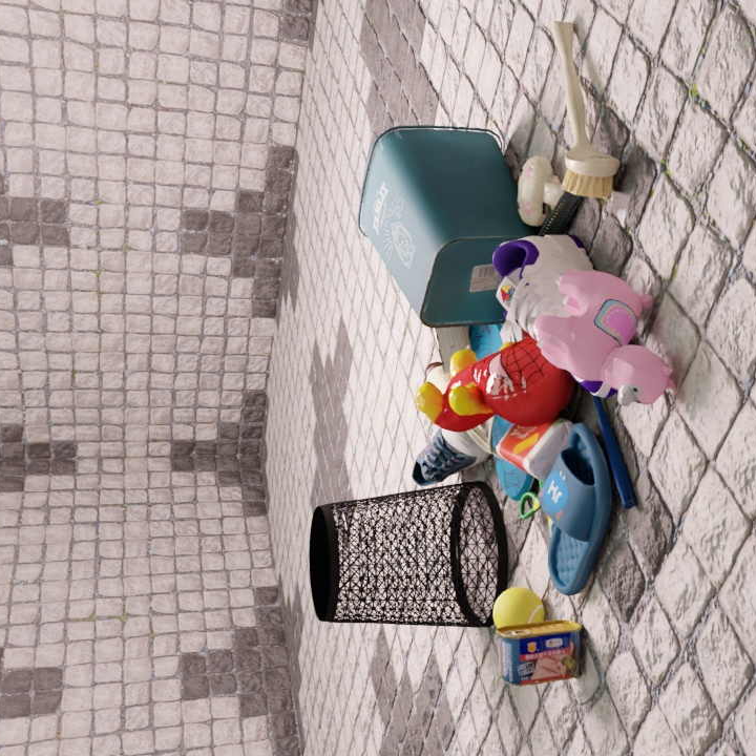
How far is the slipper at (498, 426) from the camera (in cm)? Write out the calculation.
Edges: (476, 326), (520, 501)
Actual span across the view ≈ 24.4 cm
Apparent span = √((520 - 476)² + (501 - 326)²) = 180 px
Focal length ≈ 960 px
Distance = focal length · actual span / apparent span = 960 · 24.4 / 180 = 130.1 cm
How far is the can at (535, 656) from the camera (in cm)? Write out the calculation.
Edges: (500, 652), (583, 652)
Actual span across the view ≈ 9.6 cm
Apparent span = 583 - 500 = 83 px
Distance = focal length · actual span / apparent span = 960 · 9.6 / 83 = 111.0 cm
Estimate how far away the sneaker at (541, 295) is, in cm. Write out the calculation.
Edges: (533, 236), (533, 337)
Actual span across the view ≈ 11.4 cm
Apparent span = 337 - 236 = 101 px
Distance = focal length · actual span / apparent span = 960 · 11.4 / 101 = 108.4 cm
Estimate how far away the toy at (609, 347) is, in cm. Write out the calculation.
Edges: (564, 273), (674, 388)
Actual span across the view ≈ 16.0 cm
Apparent span = √((674 - 564)² + (388 - 273)²) = 159 px
Distance = focal length · actual span / apparent span = 960 · 16.0 / 159 = 96.6 cm
